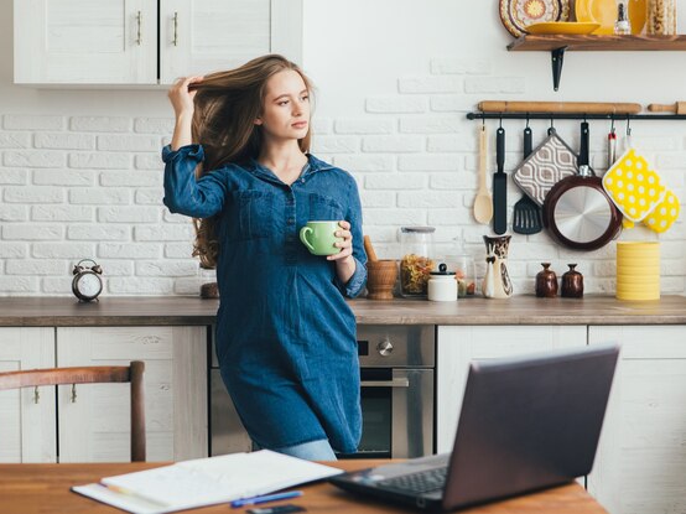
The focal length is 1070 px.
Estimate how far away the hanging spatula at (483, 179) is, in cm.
425.0
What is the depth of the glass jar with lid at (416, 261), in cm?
416.0
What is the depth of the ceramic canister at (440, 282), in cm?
403.1
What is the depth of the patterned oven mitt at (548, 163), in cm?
425.0
